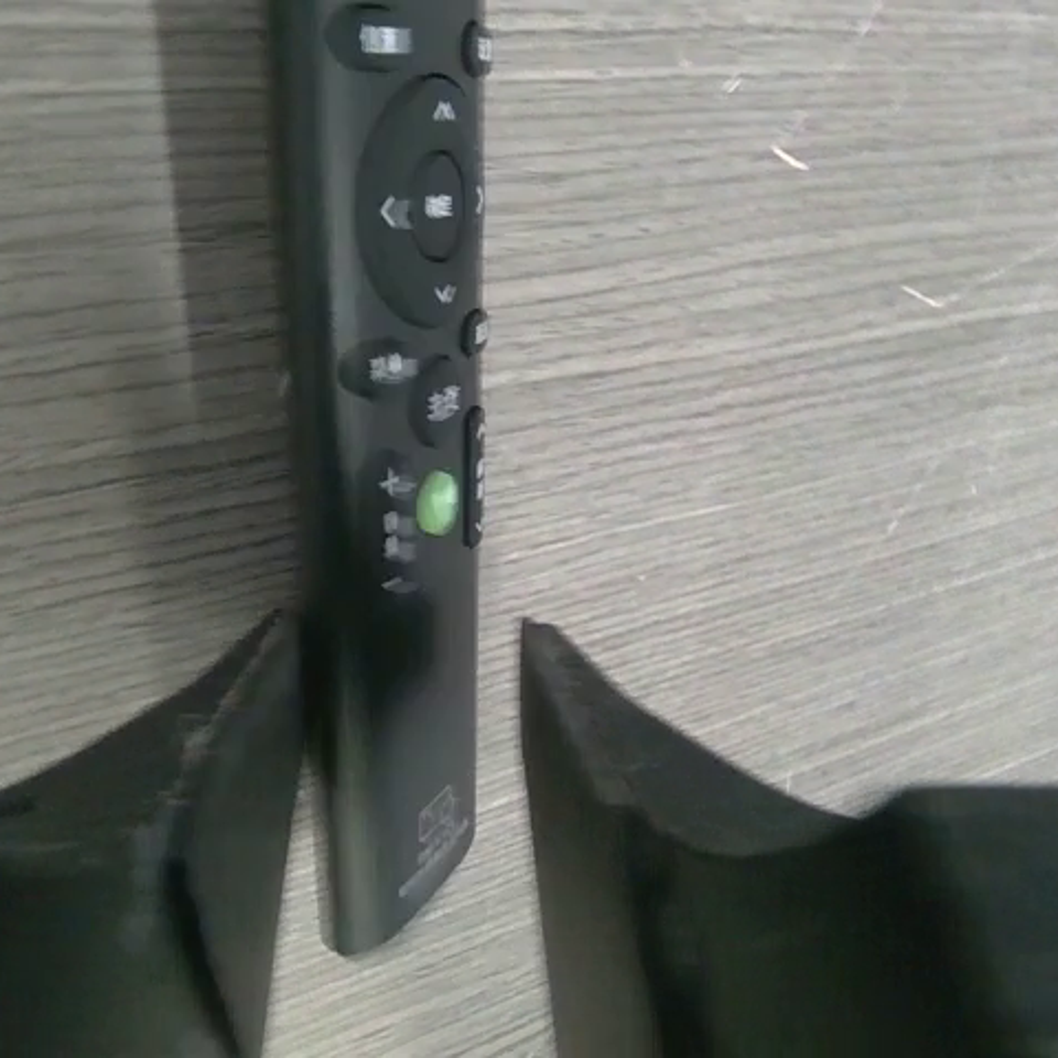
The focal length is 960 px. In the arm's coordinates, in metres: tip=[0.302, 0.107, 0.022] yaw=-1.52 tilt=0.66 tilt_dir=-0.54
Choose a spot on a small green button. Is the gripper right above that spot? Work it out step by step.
Small green button: at (439, 503)
Going straight down, the gripper lands at: (411, 639)
Error right in the image ~ 0.000 m
Error up in the image ~ 0.025 m
Image right, in the arm's axes = (cos(yaw), sin(yaw)) = (cos(-1.52), sin(-1.52)) = (0.051, -0.999)
Image up, in the arm's axes = (-sin(yaw), cos(yaw)) = (0.999, 0.051)
Move = error right * image right + error up * image up = 0.000 * (0.051, -0.999) + 0.025 * (0.999, 0.051) = (0.025, 0.001) m
Target = tip + move = (0.302, 0.107) + (0.025, 0.001) = (0.327, 0.108) m
Length of the move = sqrt(0.025**2 + 0.001**2) = 0.025 m
Lined up (within 0.02 m)? 0.025 >= 0.02, so no
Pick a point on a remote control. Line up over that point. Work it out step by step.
Remote control: at (400, 375)
Going straight down, the gripper lands at: (411, 639)
Error right in the image ~ -0.006 m
Error up in the image ~ 0.044 m
Image right, in the arm's axes = (cos(yaw), sin(yaw)) = (cos(-1.52), sin(-1.52)) = (0.051, -0.999)
Image up, in the arm's axes = (-sin(yaw), cos(yaw)) = (0.999, 0.051)
Move = error right * image right + error up * image up = -0.006 * (0.051, -0.999) + 0.044 * (0.999, 0.051) = (0.044, 0.008) m
Target = tip + move = (0.302, 0.107) + (0.044, 0.008) = (0.346, 0.115) m
Length of the move = sqrt(0.044**2 + 0.008**2) = 0.045 m
Lined up already (within 0.02 m)? 0.045 >= 0.02, so no
